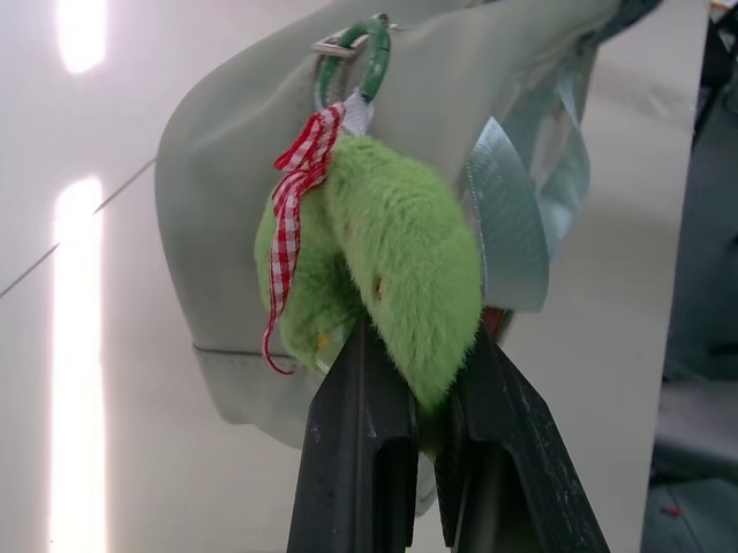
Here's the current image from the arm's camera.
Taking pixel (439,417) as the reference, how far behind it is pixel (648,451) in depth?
approximately 17.9 cm
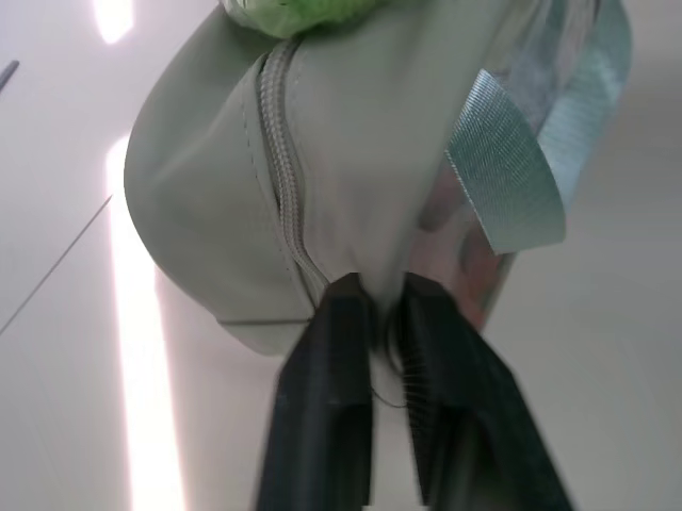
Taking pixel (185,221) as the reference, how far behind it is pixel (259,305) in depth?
approximately 2.1 cm
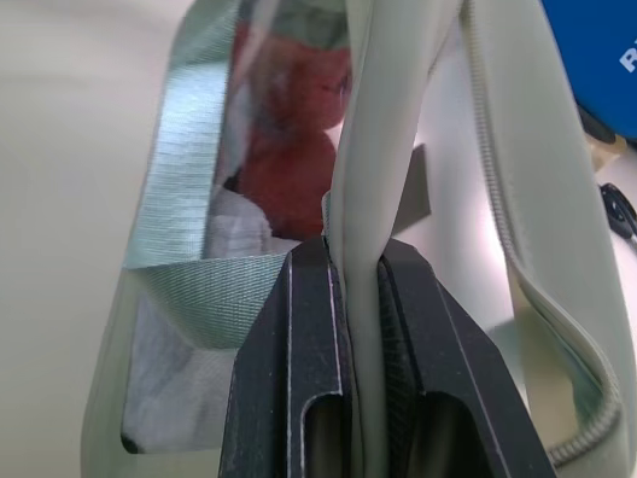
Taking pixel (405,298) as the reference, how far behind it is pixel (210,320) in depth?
approximately 4.1 cm
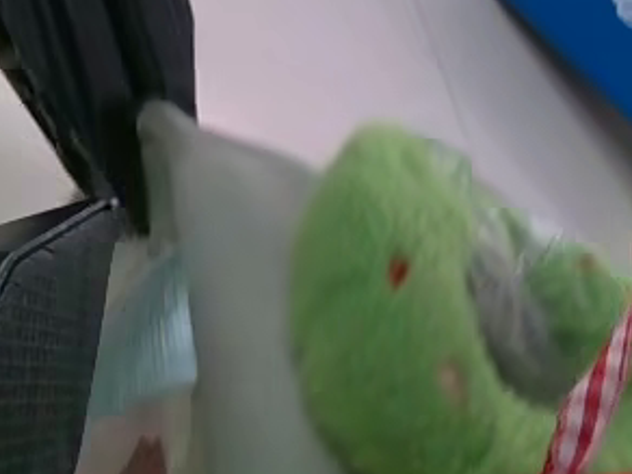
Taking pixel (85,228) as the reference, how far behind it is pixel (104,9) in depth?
approximately 6.1 cm
